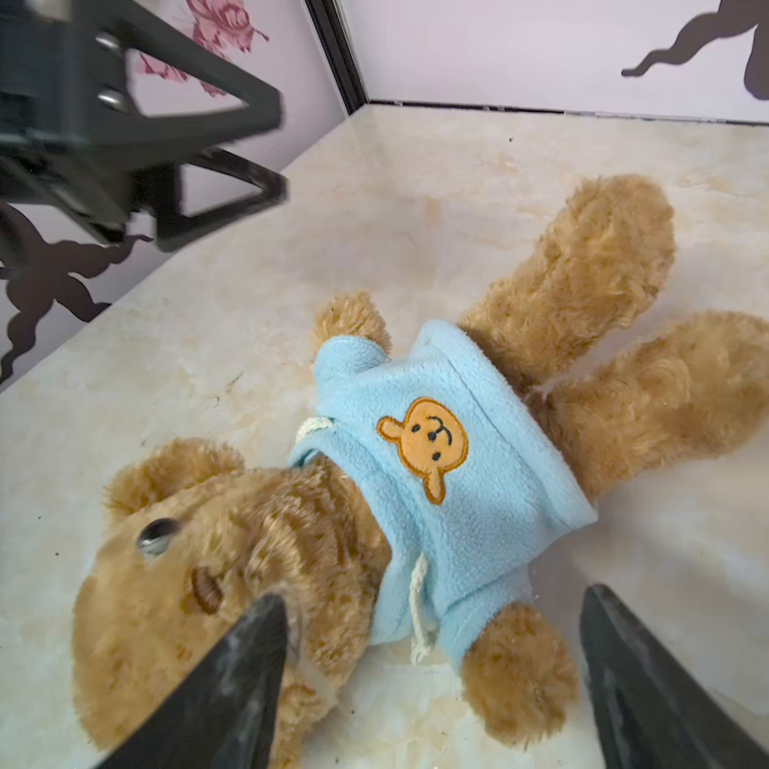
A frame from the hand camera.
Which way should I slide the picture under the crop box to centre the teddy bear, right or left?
right

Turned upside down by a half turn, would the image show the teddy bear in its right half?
yes

